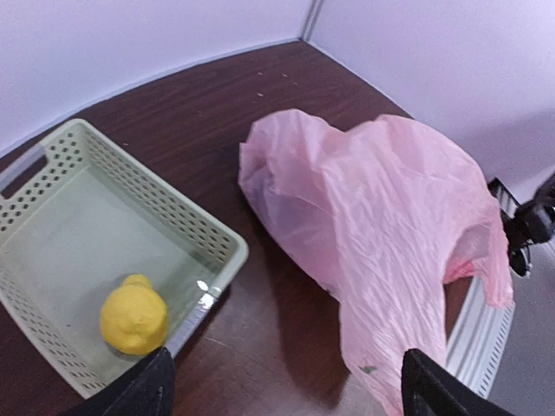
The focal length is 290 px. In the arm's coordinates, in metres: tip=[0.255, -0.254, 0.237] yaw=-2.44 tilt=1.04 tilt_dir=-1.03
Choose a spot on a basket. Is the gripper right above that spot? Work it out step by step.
Basket: at (95, 220)
Where the gripper would land: (230, 380)
Gap right in the picture: about -0.195 m
Gap up in the picture: about 0.166 m
Picture right, in the arm's axes = (cos(yaw), sin(yaw)) = (cos(-2.44), sin(-2.44)) = (-0.764, -0.645)
Picture up, in the arm's axes = (-sin(yaw), cos(yaw)) = (0.645, -0.764)
Move = gap right * picture right + gap up * picture up = -0.195 * (-0.764, -0.645) + 0.166 * (0.645, -0.764) = (0.256, -0.001) m
Goal = tip + move = (0.255, -0.254) + (0.256, -0.001) = (0.511, -0.255) m
Length of the move = sqrt(0.256^2 + (-0.001)^2) = 0.256 m
Lined up (within 0.02 m)? 0.256 >= 0.02, so no
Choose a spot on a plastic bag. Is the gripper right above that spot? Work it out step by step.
Plastic bag: at (380, 207)
Where the gripper would land: (230, 380)
Gap right in the picture: about 0.090 m
Gap up in the picture: about 0.122 m
Picture right, in the arm's axes = (cos(yaw), sin(yaw)) = (cos(-2.44), sin(-2.44)) = (-0.764, -0.645)
Picture up, in the arm's axes = (-sin(yaw), cos(yaw)) = (0.645, -0.764)
Move = gap right * picture right + gap up * picture up = 0.090 * (-0.764, -0.645) + 0.122 * (0.645, -0.764) = (0.010, -0.151) m
Goal = tip + move = (0.255, -0.254) + (0.010, -0.151) = (0.265, -0.405) m
Length of the move = sqrt(0.010^2 + (-0.151)^2) = 0.151 m
Lined up (within 0.02 m)? 0.151 >= 0.02, so no
